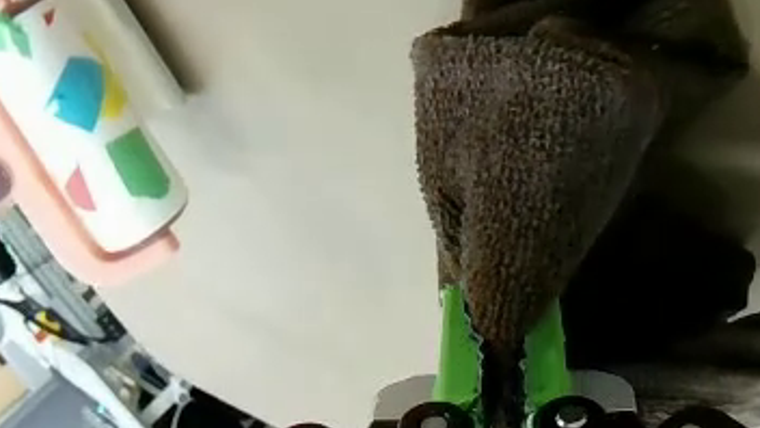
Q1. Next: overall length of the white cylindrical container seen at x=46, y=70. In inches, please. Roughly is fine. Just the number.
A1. 4

